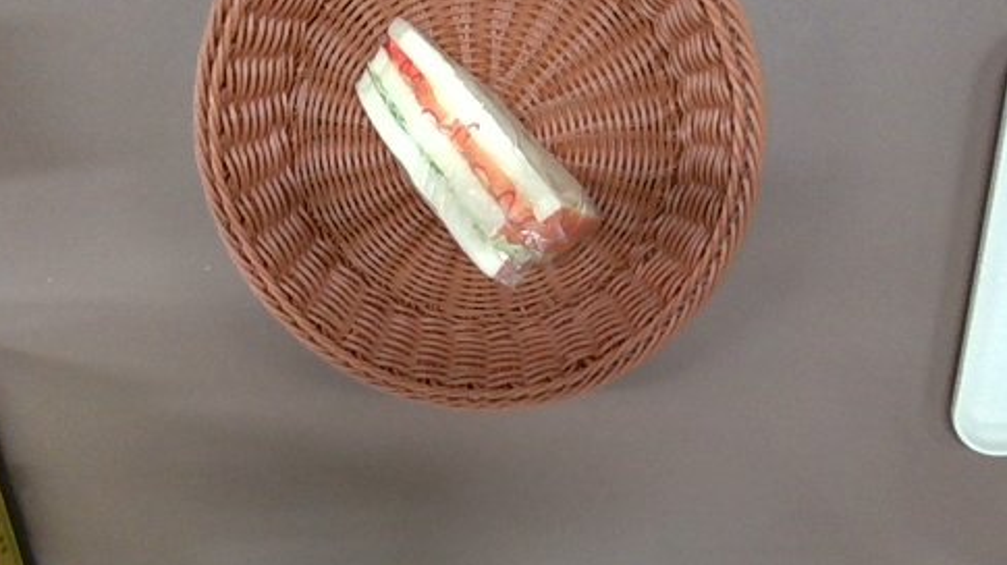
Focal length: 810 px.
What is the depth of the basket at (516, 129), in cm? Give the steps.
Physical size ~ 28.8 cm
Edges: (196, 129), (760, 129)
Apparent size = 760 - 196 = 564 px
Depth = focal length * physical size / apparent size = 810 * 28.8 / 564 = 41.4 cm
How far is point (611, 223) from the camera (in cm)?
46.4
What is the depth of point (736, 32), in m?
0.38
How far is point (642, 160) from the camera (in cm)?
45.1
